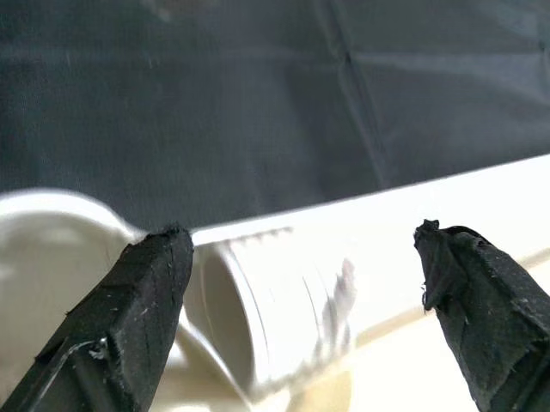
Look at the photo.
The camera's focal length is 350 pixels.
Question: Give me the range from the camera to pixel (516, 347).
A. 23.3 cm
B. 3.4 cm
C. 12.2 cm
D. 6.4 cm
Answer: D.

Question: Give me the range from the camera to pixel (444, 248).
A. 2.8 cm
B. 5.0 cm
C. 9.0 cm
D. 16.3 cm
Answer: C.

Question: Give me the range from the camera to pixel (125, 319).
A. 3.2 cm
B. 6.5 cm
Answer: B.

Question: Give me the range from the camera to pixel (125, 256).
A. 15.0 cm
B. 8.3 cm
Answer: B.

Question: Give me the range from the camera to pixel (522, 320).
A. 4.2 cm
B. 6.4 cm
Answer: B.

